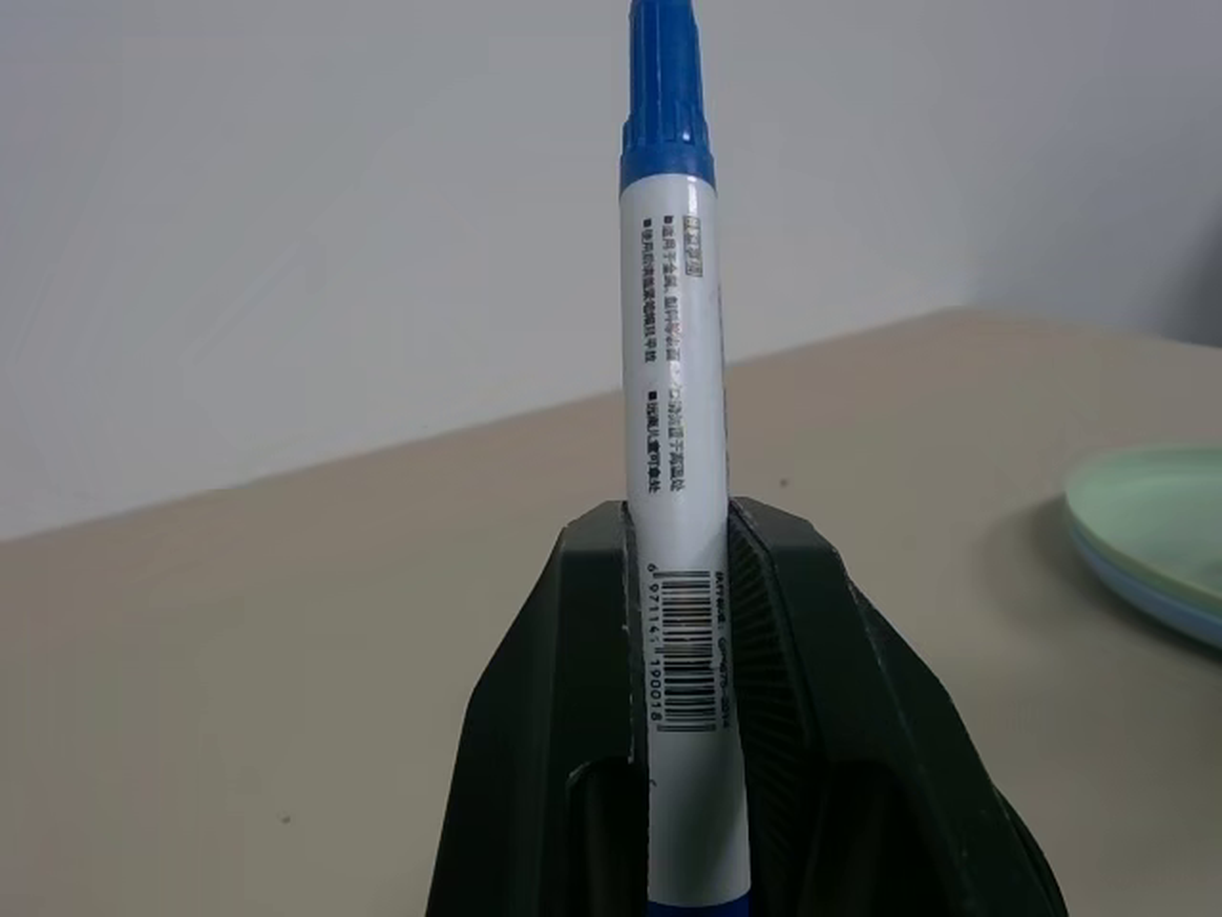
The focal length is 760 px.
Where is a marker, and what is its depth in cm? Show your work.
Pixel: (669, 190)
Endpoints: (626, 461), (723, 456)
Span in the image = √((723 - 626)² + (461 - 456)²) = 97 px
Physical span ≈ 1.2 cm
Depth = focal length × physical span / span in the image = 760 × 1.2 / 97 = 9.4 cm
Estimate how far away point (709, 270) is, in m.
0.094
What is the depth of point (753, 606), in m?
0.075
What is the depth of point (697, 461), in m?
0.090
